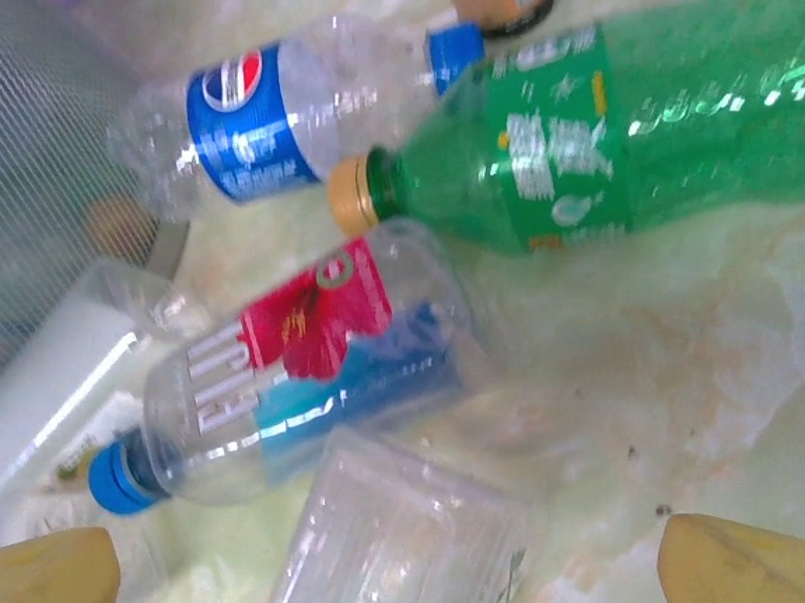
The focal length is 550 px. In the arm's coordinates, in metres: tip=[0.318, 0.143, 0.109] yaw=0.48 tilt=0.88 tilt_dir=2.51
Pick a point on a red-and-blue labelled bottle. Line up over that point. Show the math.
Red-and-blue labelled bottle: at (304, 370)
Where the gripper would land: (478, 540)
Error right in the image ≈ -0.049 m
Error up in the image ≈ 0.049 m
Image right, in the arm's axes = (cos(yaw), sin(yaw)) = (cos(0.48), sin(0.48)) = (0.887, 0.462)
Image up, in the arm's axes = (-sin(yaw), cos(yaw)) = (-0.462, 0.887)
Move = error right · image right + error up · image up = -0.049 · (0.887, 0.462) + 0.049 · (-0.462, 0.887) = (-0.066, 0.021) m
New position = tip + move = (0.318, 0.143) + (-0.066, 0.021) = (0.252, 0.164) m
Distance to move = √((-0.066)² + 0.021²) = 0.069 m
Lined up before moving (within 0.02 m)? 0.069 ≥ 0.02, so no
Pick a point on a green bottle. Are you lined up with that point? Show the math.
Green bottle: at (583, 133)
Where the gripper would land: (478, 540)
Error right in the image ≈ 0.040 m
Error up in the image ≈ 0.096 m
Image right, in the arm's axes = (cos(yaw), sin(yaw)) = (cos(0.48), sin(0.48)) = (0.887, 0.462)
Image up, in the arm's axes = (-sin(yaw), cos(yaw)) = (-0.462, 0.887)
Move = error right · image right + error up · image up = 0.040 · (0.887, 0.462) + 0.096 · (-0.462, 0.887) = (-0.009, 0.104) m
New position = tip + move = (0.318, 0.143) + (-0.009, 0.104) = (0.309, 0.247) m
Distance to move = √((-0.009)² + 0.104²) = 0.104 m
Lined up (within 0.02 m)? 0.104 ≥ 0.02, so no
